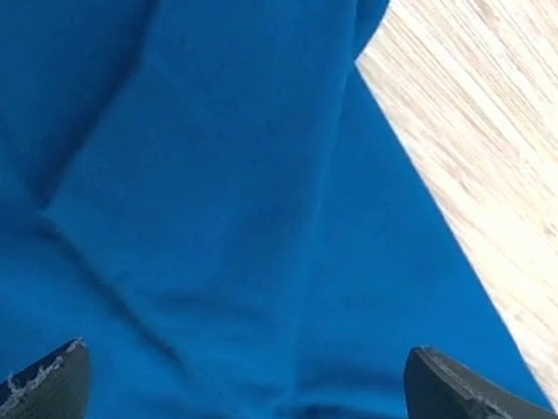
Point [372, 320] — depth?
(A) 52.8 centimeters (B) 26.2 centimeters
B
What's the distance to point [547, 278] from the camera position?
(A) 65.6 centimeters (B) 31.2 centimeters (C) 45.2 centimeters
B
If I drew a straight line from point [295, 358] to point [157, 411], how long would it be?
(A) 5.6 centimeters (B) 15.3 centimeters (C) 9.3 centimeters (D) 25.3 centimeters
A
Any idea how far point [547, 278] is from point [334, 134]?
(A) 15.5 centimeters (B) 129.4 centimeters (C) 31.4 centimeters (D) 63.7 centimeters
A
